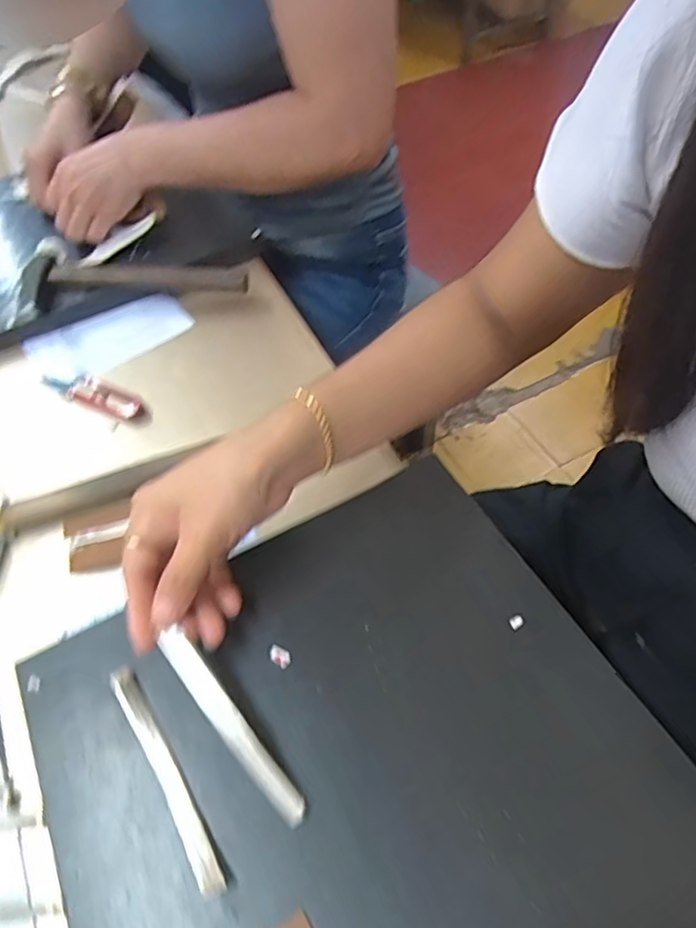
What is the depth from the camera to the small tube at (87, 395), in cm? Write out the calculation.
Opposite edges: (45, 375), (144, 415)
True span across the view: about 9.4 cm
Apparent span = sqrt((144 - 45)^2 + (415 - 375)^2) = 107 px
Focal length: about 560 px
Depth = focal length * true span / apparent span = 560 * 9.4 / 107 = 49.2 cm
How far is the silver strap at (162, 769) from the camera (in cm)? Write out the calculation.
Opposite edges: (120, 669), (219, 896)
True span across the view: about 13.0 cm
Apparent span = sqrt((219 - 120)^2 + (896 - 669)^2) = 248 px
Depth = focal length * true span / apparent span = 560 * 13.0 / 248 = 29.4 cm
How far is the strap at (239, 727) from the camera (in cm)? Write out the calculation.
Opposite edges: (164, 630), (301, 823)
True span across the view: about 12.4 cm
Apparent span = sqrt((301 - 164)^2 + (823 - 630)^2) = 237 px
Depth = focal length * true span / apparent span = 560 * 12.4 / 237 = 29.3 cm
